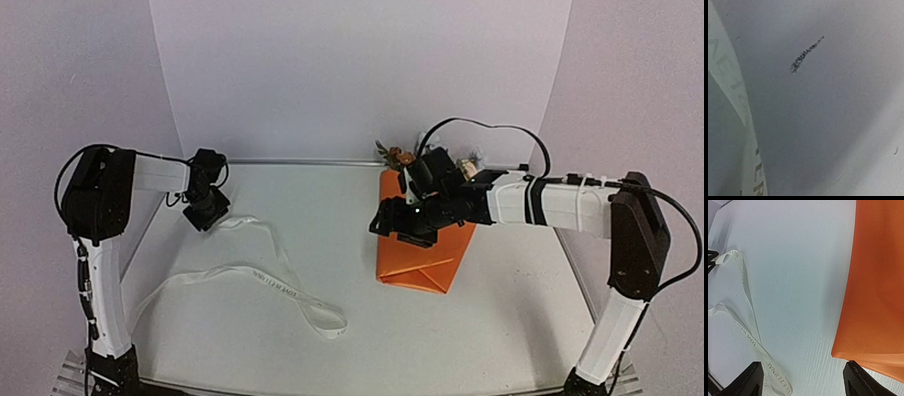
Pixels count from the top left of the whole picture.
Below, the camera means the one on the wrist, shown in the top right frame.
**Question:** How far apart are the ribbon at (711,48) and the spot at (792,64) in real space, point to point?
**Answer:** 3.8 centimetres

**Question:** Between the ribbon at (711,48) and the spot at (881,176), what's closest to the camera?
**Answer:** the ribbon at (711,48)

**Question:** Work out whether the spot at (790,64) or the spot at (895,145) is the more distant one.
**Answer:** the spot at (895,145)

